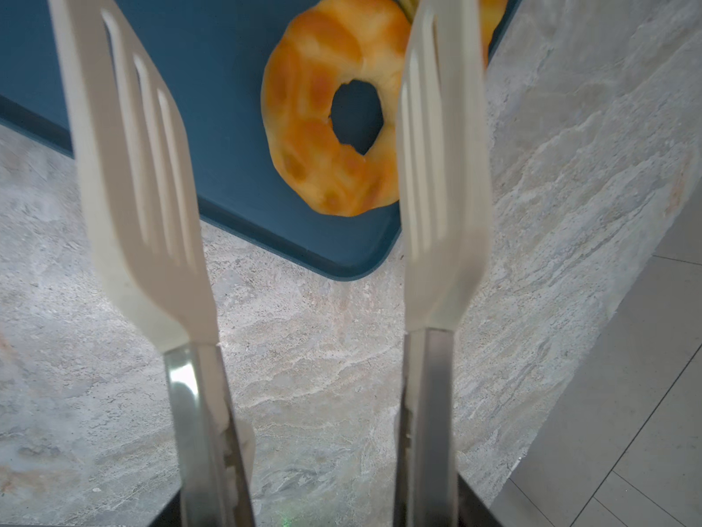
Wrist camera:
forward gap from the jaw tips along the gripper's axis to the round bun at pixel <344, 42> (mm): 129
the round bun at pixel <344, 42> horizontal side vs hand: right
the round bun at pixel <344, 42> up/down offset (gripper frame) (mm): 123 up
